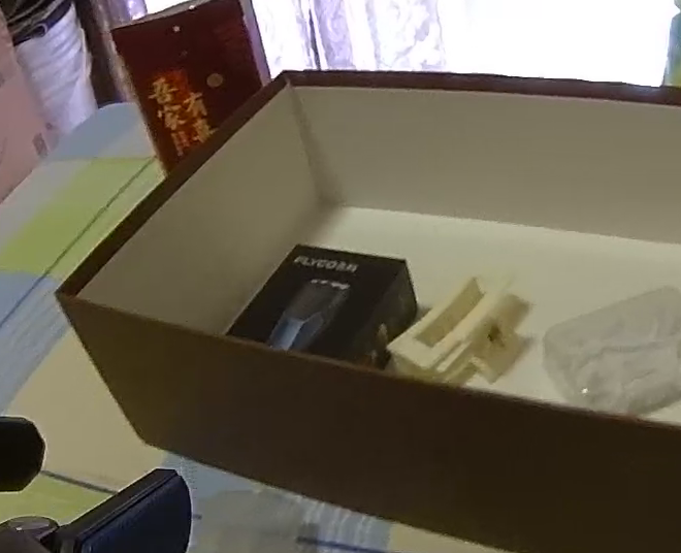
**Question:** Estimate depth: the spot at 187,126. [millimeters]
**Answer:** Looks like 578 mm.

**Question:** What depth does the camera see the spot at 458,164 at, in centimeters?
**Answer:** Roughly 49.5 cm from the viewpoint.

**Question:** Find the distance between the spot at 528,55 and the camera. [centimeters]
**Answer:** 141.1 cm.

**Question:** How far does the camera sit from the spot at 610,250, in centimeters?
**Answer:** That's 46.9 cm.

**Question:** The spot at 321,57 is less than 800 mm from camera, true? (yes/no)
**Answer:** no

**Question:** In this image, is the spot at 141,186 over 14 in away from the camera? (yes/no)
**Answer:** yes

